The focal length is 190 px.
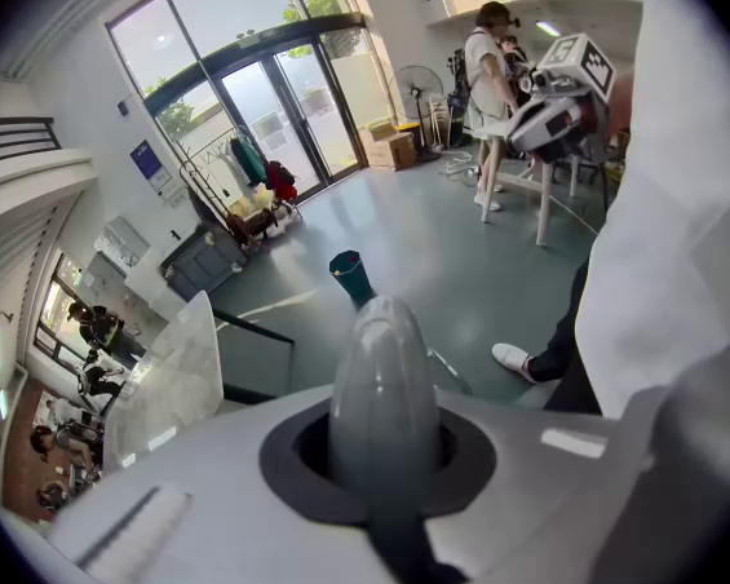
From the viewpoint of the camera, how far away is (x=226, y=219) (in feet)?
7.36

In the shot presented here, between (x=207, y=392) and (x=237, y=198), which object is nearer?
(x=207, y=392)

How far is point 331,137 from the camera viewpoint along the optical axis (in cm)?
264.4

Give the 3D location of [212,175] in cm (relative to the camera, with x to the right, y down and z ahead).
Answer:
(-200.2, -152.5, 193.0)

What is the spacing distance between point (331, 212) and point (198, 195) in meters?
1.82

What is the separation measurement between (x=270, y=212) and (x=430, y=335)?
264.8 cm

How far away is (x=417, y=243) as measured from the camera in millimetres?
1517

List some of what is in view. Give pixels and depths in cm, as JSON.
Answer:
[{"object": "can", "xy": [350, 275], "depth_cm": 118.4}]

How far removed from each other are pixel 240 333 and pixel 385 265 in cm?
140.9

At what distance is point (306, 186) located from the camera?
295.6cm

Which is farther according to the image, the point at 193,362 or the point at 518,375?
the point at 518,375

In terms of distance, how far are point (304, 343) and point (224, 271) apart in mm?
1906

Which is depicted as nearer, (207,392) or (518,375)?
(207,392)

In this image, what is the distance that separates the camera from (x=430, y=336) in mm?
1028

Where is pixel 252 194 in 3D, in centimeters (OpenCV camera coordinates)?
(-146.0, -126.3, 216.4)

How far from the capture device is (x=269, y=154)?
2.37 m

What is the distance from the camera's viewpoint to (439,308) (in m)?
1.11

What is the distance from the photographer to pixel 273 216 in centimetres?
253.6
